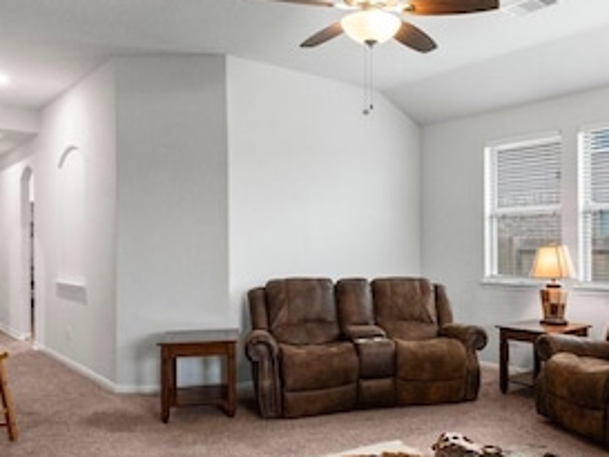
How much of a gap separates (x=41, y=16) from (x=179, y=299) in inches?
91.1

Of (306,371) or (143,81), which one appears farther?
(143,81)

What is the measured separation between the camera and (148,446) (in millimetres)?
4045

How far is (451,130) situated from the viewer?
6.48 meters

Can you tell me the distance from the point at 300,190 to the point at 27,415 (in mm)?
2783

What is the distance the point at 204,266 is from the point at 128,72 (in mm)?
1731

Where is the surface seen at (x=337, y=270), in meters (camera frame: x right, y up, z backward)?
(0.36, -0.41, -6.08)

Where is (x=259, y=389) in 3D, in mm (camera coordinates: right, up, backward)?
(-292, -1176, -4668)

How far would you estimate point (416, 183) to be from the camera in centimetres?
682

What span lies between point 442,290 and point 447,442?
196 cm

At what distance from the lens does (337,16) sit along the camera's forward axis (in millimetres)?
4368

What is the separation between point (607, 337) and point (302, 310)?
7.92 feet

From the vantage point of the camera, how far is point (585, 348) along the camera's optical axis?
4.19 m

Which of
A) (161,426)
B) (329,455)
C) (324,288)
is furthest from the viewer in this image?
(324,288)

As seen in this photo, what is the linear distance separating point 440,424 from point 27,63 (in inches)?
180

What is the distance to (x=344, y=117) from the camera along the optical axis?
6227 millimetres

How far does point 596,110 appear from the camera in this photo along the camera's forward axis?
5082 mm

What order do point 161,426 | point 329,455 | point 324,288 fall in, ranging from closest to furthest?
point 329,455 < point 161,426 < point 324,288

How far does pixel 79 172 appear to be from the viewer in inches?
258

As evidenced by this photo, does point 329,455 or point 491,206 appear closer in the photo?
point 329,455

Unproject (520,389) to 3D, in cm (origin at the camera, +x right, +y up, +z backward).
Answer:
(183, -135, -506)

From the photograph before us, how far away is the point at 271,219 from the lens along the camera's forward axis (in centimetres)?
570

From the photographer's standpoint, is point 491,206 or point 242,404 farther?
point 491,206
